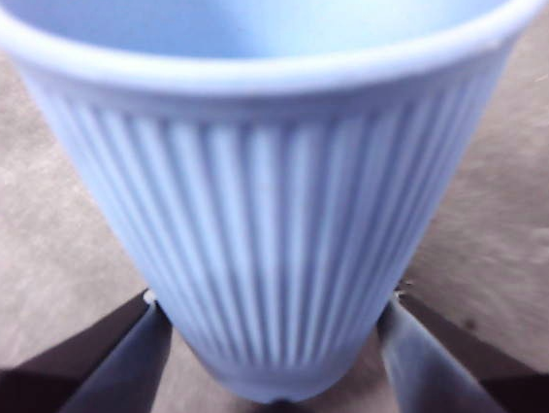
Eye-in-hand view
**Question:** Tell me how far into the scene the spot at pixel (218, 244) sits, measured from the camera. [centimeters] Just the number.
**Answer:** 6.8

**Question:** I'm checking: the spot at pixel (266, 240) further than 3.4 cm from the camera? True or false?
**Answer:** True.

**Question:** Say the depth of the spot at pixel (3, 159). [centimeters] Just the number.
**Answer:** 23.7

**Question:** How far from the spot at pixel (481, 318) is the spot at pixel (316, 38) in centimeters? Just the number.
**Answer:** 10.7

